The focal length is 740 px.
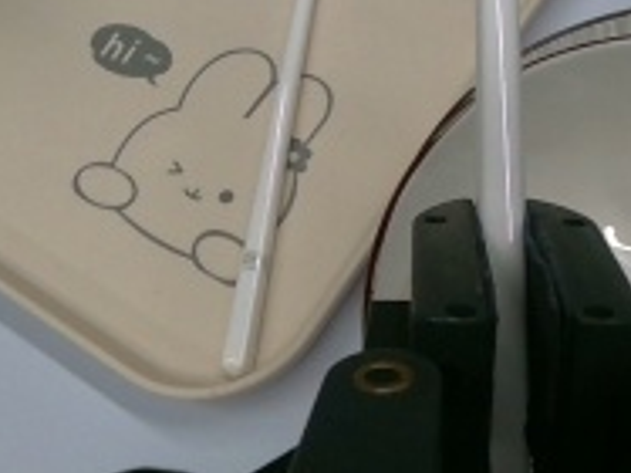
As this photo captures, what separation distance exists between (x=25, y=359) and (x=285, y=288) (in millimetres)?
77

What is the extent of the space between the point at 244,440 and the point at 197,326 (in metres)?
0.035

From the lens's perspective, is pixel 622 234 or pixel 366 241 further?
pixel 366 241

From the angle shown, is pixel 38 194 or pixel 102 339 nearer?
pixel 102 339

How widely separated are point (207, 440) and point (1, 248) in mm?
89

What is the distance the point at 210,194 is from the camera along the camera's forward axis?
231 millimetres

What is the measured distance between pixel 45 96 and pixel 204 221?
0.251 ft

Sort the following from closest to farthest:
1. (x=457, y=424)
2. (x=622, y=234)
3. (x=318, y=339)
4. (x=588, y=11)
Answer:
(x=457, y=424)
(x=622, y=234)
(x=318, y=339)
(x=588, y=11)

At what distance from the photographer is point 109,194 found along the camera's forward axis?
9.37 inches

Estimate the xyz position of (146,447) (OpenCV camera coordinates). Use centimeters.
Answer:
(-4.4, 5.7, 20.6)

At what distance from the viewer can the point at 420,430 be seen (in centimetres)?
6.3

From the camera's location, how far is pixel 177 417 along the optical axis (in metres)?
0.208

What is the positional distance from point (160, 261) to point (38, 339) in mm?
40

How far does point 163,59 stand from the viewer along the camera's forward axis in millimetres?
256

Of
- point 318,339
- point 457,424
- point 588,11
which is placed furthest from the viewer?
point 588,11

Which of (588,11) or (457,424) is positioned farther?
(588,11)

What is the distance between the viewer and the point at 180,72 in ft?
0.827

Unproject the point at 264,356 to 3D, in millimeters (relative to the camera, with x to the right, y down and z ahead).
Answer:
(-13, 32, 204)

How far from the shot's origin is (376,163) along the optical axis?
223mm

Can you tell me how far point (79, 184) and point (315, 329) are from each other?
0.093m

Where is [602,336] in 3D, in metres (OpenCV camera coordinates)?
(0.029, 0.010, 0.071)

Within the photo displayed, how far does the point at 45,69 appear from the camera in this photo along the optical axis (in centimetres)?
26.4

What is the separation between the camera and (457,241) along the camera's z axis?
0.300ft
